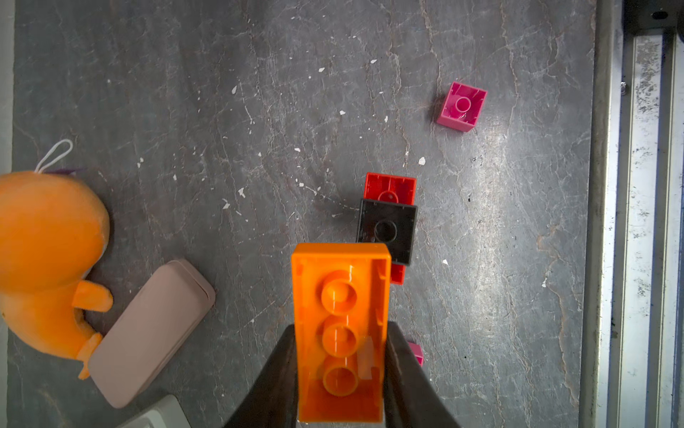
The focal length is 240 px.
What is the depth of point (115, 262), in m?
0.301
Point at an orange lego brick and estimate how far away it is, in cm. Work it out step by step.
Position in the image: (340, 274)
Edge pixels: (295, 332), (386, 332)
Size in the image = 386 - 295 = 91 px
True size ≈ 3.0 cm
Distance = focal length · true size / size in the image = 240 · 3.0 / 91 = 7.9 cm
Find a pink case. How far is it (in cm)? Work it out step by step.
Position in the image: (174, 299)
Edge pixels: (101, 391), (197, 271)
Size in the image = √((197 - 101)² + (391 - 271)²) = 154 px
True size ≈ 16.4 cm
Distance = focal length · true size / size in the image = 240 · 16.4 / 154 = 25.6 cm
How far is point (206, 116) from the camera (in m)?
0.281
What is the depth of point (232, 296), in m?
0.276
